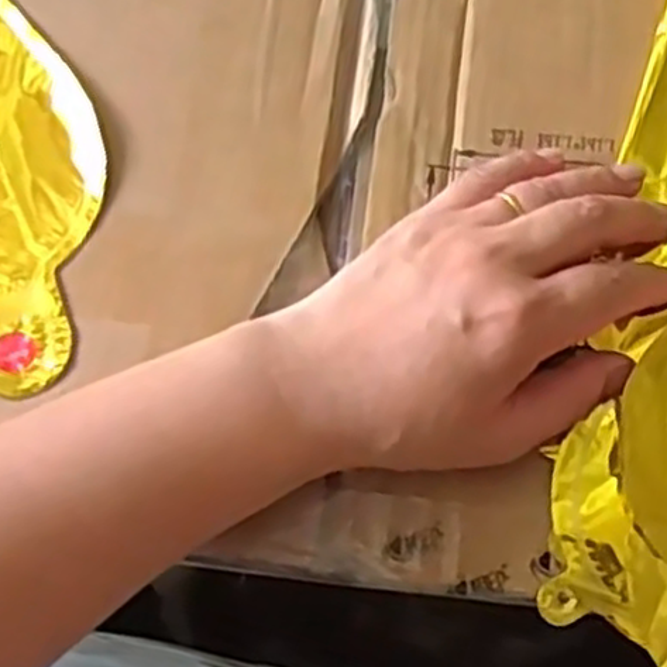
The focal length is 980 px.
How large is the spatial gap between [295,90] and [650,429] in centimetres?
18.8

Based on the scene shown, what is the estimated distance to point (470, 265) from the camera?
30.4 centimetres

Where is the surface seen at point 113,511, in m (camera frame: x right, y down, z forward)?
(-0.061, 0.051, 0.295)

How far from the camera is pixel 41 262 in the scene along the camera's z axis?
38.3 cm

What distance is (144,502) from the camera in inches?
11.75

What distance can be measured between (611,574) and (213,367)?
14.8cm

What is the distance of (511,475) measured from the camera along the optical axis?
1.109 feet

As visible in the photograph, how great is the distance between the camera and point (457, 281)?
0.993ft

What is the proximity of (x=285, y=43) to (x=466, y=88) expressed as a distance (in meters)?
0.074

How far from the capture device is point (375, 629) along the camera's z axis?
1102 mm

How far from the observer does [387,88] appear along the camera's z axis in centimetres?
38.6

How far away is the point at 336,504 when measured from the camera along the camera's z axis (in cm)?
34.6

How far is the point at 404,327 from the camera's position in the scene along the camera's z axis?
0.995ft

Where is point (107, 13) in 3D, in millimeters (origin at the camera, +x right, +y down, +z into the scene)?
(-87, -128, 413)

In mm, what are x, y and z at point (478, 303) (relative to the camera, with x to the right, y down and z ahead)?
(45, -9, 297)

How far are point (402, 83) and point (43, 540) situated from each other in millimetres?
211

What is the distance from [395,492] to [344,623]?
80.5cm
